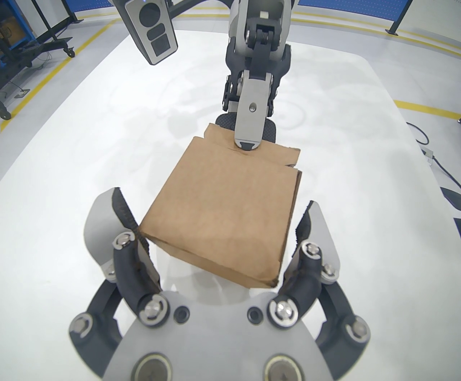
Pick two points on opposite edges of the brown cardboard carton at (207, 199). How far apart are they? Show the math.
Actual size: about 8.1 cm
Endpoints: (163, 186), (289, 223)
Size in the image = sqrt((289 - 163)^2 + (223 - 186)^2) = 131 px
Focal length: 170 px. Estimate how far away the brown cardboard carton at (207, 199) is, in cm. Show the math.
Depth = focal length * actual size / size in the image = 170 * 8.1 / 131 = 10.5 cm
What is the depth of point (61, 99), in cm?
130.0
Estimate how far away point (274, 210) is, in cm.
10.6
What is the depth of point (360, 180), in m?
0.214
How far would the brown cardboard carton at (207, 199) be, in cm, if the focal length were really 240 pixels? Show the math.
Depth = focal length * actual size / size in the image = 240 * 8.1 / 131 = 14.8 cm
